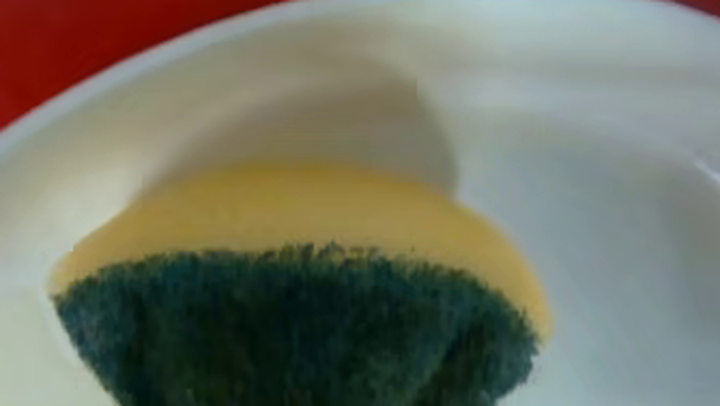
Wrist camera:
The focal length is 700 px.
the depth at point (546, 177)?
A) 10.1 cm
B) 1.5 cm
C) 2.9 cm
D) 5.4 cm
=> A) 10.1 cm
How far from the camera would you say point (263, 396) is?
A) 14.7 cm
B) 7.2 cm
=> B) 7.2 cm
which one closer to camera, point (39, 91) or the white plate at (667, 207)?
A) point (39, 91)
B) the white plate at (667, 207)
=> A) point (39, 91)
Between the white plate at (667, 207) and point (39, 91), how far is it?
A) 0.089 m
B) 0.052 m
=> A) 0.089 m
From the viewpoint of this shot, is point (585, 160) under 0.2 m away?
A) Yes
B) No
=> A) Yes
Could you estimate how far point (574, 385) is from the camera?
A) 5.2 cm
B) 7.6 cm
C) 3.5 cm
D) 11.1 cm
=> D) 11.1 cm
